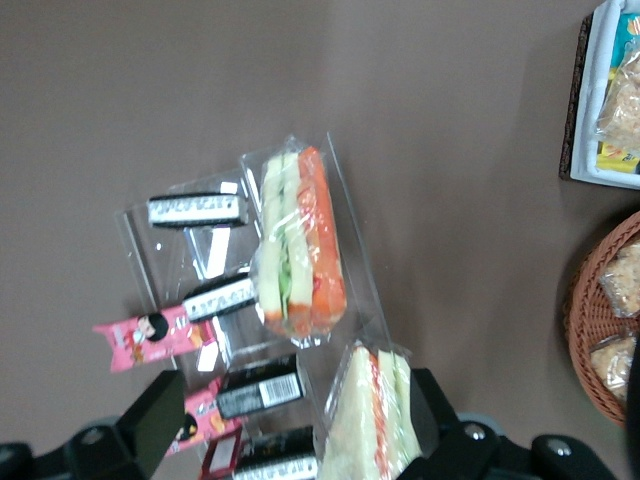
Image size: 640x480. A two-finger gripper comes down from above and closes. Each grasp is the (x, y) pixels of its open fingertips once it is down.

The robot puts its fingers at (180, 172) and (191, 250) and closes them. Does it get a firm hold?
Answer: Yes

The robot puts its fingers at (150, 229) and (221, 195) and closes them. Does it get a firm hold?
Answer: No

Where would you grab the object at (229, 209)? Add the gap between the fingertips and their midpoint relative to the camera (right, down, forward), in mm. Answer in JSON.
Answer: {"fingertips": [[203, 182], [206, 238]], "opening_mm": 50, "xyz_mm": [-107, -27, 345]}

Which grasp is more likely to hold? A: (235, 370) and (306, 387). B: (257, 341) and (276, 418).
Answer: B

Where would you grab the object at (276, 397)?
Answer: [[255, 348], [270, 413]]

